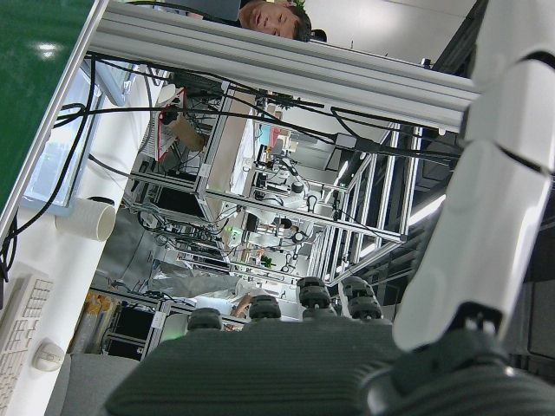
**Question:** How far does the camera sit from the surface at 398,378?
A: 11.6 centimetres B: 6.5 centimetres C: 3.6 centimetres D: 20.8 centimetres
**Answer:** A

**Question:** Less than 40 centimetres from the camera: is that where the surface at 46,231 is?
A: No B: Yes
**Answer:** A

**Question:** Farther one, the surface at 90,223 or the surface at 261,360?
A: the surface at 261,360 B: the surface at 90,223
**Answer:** B

